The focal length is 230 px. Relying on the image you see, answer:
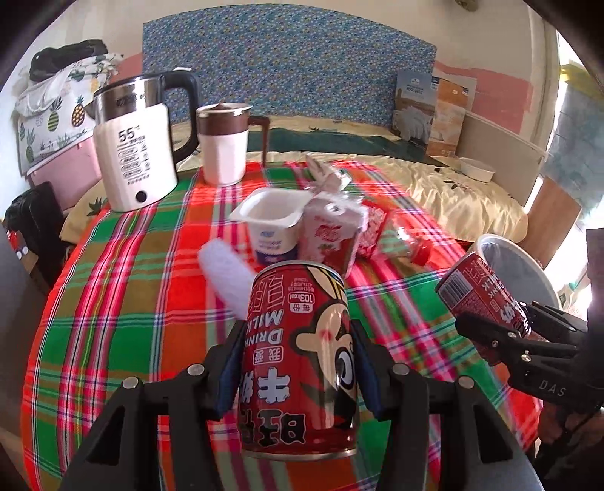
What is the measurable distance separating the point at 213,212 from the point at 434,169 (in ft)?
3.201

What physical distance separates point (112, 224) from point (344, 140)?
1.054m

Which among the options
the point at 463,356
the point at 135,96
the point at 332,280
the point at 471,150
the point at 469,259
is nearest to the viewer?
the point at 332,280

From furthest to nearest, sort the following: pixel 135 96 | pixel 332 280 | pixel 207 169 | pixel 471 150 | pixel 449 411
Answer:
pixel 471 150, pixel 207 169, pixel 135 96, pixel 332 280, pixel 449 411

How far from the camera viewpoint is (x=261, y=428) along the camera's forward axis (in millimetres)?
69

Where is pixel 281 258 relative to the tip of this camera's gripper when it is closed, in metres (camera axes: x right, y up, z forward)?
(-0.016, 0.040, 0.089)

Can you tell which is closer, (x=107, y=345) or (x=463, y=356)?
(x=107, y=345)

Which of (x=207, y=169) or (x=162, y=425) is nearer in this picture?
(x=162, y=425)

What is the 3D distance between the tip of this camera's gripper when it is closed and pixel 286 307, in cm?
3.8

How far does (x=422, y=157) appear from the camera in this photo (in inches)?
40.55

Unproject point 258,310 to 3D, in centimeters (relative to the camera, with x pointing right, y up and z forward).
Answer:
(-1.8, -2.1, 10.1)

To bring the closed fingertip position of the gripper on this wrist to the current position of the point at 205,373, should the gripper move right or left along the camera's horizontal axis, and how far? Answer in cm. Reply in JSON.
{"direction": "left", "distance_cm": 3.4}

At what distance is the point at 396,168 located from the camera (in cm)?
74.5

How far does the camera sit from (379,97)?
47.64 inches

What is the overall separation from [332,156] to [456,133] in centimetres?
100.2

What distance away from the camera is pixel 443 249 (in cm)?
28.6

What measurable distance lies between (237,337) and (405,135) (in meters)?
1.615

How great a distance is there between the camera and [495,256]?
359 mm

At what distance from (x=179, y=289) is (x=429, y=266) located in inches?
11.11

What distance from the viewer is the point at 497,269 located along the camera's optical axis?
1.202 feet

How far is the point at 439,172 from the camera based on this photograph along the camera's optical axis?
834mm

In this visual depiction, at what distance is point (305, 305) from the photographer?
0.096 m

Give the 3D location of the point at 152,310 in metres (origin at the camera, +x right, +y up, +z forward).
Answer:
(-0.136, -0.043, 0.181)

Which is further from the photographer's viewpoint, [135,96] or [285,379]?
[135,96]

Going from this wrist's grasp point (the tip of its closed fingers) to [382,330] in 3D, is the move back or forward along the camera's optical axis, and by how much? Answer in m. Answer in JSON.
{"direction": "forward", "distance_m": 0.060}

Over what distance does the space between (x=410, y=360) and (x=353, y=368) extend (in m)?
0.113

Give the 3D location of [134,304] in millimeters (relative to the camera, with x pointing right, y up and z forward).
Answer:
(-159, -39, 182)
